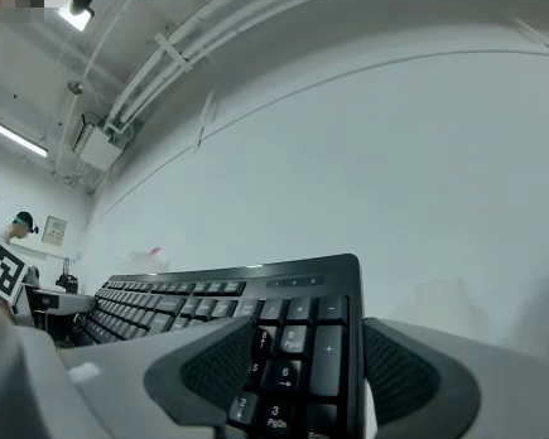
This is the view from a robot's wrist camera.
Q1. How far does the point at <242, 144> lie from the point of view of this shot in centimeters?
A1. 106.3 cm

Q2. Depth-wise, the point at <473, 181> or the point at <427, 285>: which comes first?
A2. the point at <427, 285>

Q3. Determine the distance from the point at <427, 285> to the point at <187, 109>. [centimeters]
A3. 243.7 cm

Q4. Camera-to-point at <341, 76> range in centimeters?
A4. 85.6 cm

